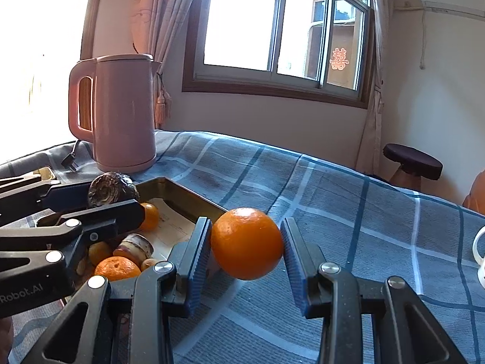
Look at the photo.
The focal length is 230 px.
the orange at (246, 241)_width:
0.034 meters.
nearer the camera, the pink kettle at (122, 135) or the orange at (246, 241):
The orange.
